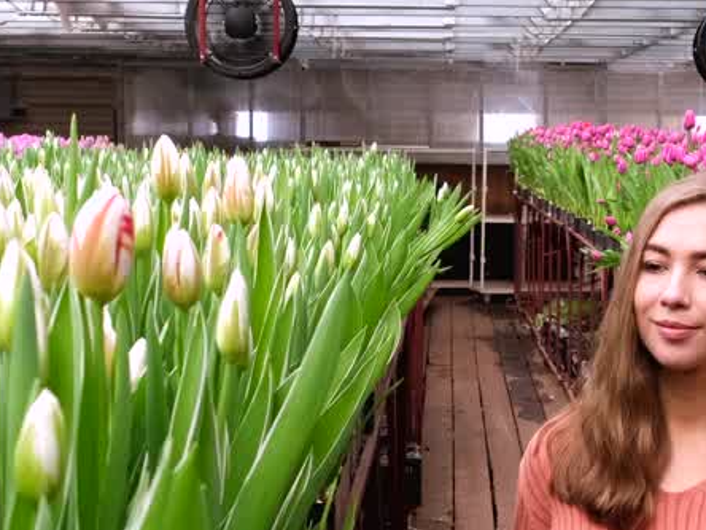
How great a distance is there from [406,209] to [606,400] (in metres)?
1.84

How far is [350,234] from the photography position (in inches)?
72.0

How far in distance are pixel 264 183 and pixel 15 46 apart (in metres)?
19.7

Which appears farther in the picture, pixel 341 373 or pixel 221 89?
pixel 221 89

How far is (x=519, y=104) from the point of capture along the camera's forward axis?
75.5 feet

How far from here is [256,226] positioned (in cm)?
137

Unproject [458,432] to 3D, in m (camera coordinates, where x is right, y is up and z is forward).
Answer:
(0.45, -0.71, 7.68)

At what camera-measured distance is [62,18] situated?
1783cm

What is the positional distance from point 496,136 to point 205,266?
22.5 m

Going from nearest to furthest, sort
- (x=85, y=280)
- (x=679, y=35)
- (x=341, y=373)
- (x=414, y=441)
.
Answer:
(x=85, y=280)
(x=341, y=373)
(x=414, y=441)
(x=679, y=35)

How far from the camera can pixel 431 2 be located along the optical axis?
15.5 meters

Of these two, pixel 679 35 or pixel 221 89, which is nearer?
pixel 679 35

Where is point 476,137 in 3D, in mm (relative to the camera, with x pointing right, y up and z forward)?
(1597, 1642, 23376)

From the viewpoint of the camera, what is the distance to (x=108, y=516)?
711 mm

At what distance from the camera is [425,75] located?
909 inches

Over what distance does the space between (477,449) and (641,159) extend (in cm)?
148

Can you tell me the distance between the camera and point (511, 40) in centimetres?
1945

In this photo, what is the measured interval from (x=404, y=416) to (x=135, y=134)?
1939cm

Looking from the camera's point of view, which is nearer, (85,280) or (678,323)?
(85,280)

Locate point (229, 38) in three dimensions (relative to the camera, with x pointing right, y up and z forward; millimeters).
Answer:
(-486, 896, 7272)

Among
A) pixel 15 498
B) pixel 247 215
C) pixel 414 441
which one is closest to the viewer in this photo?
pixel 15 498

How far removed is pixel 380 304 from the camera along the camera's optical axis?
173cm

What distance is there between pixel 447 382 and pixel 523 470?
7517mm
